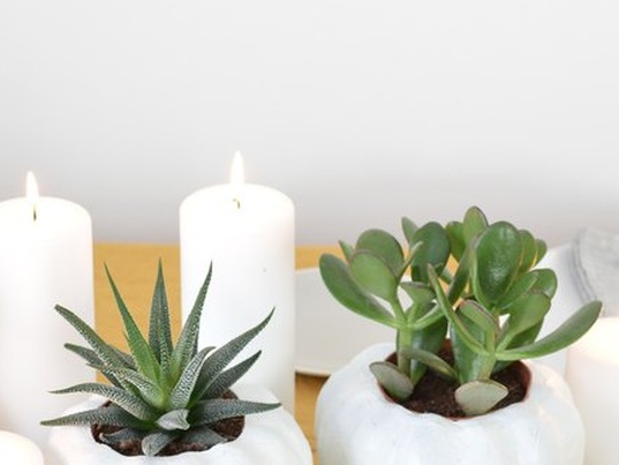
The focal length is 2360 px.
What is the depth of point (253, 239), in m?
1.391
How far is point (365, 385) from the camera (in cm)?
137.8
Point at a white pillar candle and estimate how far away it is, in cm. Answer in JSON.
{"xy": [24, 305], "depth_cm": 139.9}
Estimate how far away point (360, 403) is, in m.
1.365
